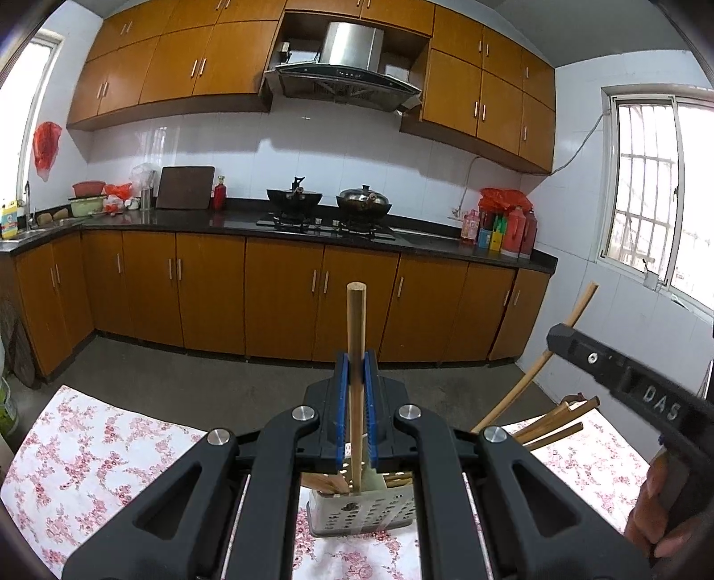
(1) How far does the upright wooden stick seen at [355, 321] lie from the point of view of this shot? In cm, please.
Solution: 10.7 cm
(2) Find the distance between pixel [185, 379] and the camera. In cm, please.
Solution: 119.8 cm
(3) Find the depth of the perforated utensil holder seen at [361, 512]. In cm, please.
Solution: 20.3 cm
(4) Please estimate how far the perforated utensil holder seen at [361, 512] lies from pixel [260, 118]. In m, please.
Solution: 1.957 m
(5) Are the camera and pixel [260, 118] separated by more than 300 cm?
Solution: No
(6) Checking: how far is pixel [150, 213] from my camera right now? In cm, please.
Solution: 133.1 cm
